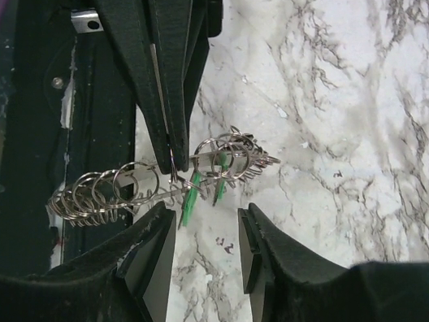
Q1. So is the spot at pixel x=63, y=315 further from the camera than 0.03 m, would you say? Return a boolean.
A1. true

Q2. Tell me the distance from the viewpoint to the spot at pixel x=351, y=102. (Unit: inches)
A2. 13.6 in

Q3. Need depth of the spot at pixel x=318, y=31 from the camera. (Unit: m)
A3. 0.362 m

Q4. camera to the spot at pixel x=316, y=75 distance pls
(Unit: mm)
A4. 350 mm

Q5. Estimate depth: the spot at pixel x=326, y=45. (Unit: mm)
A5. 359 mm

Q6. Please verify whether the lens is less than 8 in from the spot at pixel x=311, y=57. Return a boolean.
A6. false

